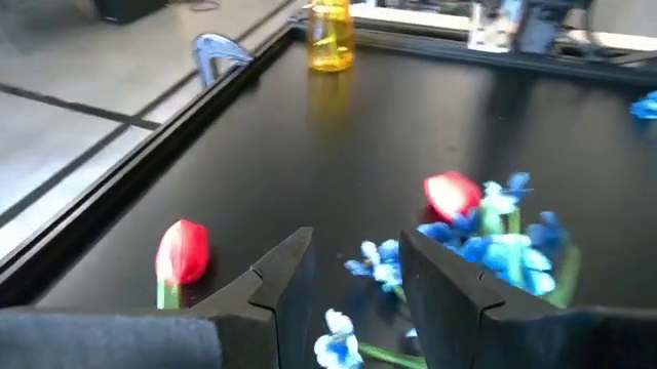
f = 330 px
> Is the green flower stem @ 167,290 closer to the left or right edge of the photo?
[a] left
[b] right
[a]
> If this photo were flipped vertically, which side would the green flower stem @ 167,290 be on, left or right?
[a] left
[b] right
[a]
